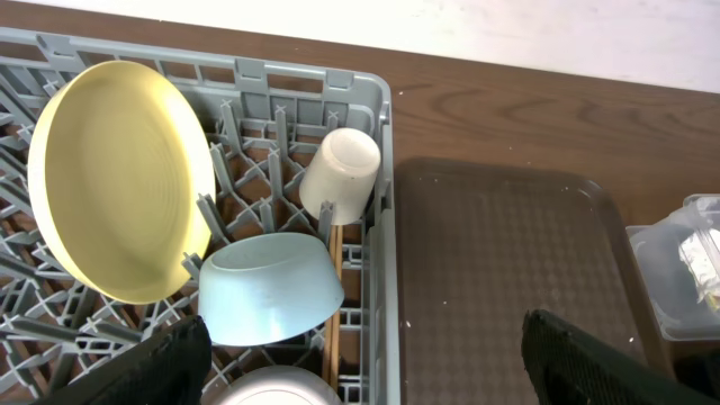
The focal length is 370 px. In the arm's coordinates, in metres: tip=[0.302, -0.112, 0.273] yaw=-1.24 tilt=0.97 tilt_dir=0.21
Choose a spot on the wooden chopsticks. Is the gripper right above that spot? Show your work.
Wooden chopsticks: pixel (332, 344)
Spot straight below the gripper: (310, 378)
Offset right in the image ≈ 0.021 m
Offset up in the image ≈ 0.032 m
Image right, in the arm's axes = (cos(yaw), sin(yaw)) = (cos(-1.24), sin(-1.24)) = (0.325, -0.946)
Image up, in the arm's axes = (-sin(yaw), cos(yaw)) = (0.946, 0.325)
Move = offset right · image right + offset up · image up = 0.021 · (0.325, -0.946) + 0.032 · (0.946, 0.325) = (0.037, -0.009) m
Target = tip + move = (0.302, -0.112) + (0.037, -0.009) = (0.339, -0.121) m
Length of the move = √(0.037² + (-0.009)²) = 0.038 m
Lined up (within 0.02 m)? 0.038 ≥ 0.02, so no
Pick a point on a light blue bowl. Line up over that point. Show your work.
Light blue bowl: pixel (270, 287)
Spot straight below the gripper: (310, 378)
Offset right in the image ≈ -0.034 m
Offset up in the image ≈ 0.054 m
Image right, in the arm's axes = (cos(yaw), sin(yaw)) = (cos(-1.24), sin(-1.24)) = (0.325, -0.946)
Image up, in the arm's axes = (-sin(yaw), cos(yaw)) = (0.946, 0.325)
Move = offset right · image right + offset up · image up = -0.034 · (0.325, -0.946) + 0.054 · (0.946, 0.325) = (0.040, 0.050) m
Target = tip + move = (0.302, -0.112) + (0.040, 0.050) = (0.342, -0.062) m
Length of the move = √(0.040² + 0.050²) = 0.064 m
Lined up before the move (within 0.02 m)? 0.064 ≥ 0.02, so no
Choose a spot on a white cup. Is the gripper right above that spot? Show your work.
White cup: pixel (343, 174)
Spot straight below the gripper: (310, 378)
Offset right in the image ≈ 0.015 m
Offset up in the image ≈ 0.165 m
Image right, in the arm's axes = (cos(yaw), sin(yaw)) = (cos(-1.24), sin(-1.24)) = (0.325, -0.946)
Image up, in the arm's axes = (-sin(yaw), cos(yaw)) = (0.946, 0.325)
Move = offset right · image right + offset up · image up = 0.015 · (0.325, -0.946) + 0.165 · (0.946, 0.325) = (0.161, 0.039) m
Target = tip + move = (0.302, -0.112) + (0.161, 0.039) = (0.463, -0.073) m
Length of the move = √(0.161² + 0.039²) = 0.166 m
Lined up (within 0.02 m)? 0.166 ≥ 0.02, so no
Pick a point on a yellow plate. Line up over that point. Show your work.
Yellow plate: pixel (119, 179)
Spot straight below the gripper: (310, 378)
Offset right in the image ≈ -0.160 m
Offset up in the image ≈ 0.133 m
Image right, in the arm's axes = (cos(yaw), sin(yaw)) = (cos(-1.24), sin(-1.24)) = (0.325, -0.946)
Image up, in the arm's axes = (-sin(yaw), cos(yaw)) = (0.946, 0.325)
Move = offset right · image right + offset up · image up = -0.160 · (0.325, -0.946) + 0.133 · (0.946, 0.325) = (0.074, 0.195) m
Target = tip + move = (0.302, -0.112) + (0.074, 0.195) = (0.376, 0.083) m
Length of the move = √(0.074² + 0.195²) = 0.209 m
Lined up before the move (within 0.02 m)? 0.209 ≥ 0.02, so no
